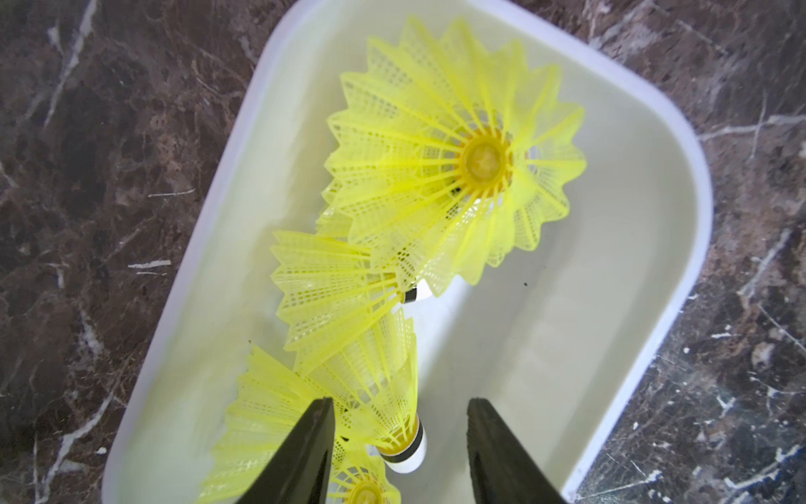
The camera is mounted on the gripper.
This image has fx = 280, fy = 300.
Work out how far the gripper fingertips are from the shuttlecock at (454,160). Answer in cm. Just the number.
8.5
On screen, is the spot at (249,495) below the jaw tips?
yes
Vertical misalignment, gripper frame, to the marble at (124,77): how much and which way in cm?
up by 9.8
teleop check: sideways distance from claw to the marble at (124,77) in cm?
left by 15.4
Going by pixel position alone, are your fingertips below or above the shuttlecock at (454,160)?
below
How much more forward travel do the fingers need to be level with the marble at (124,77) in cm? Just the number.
12.0
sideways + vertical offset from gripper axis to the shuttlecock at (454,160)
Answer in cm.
right by 2.0, up by 6.9
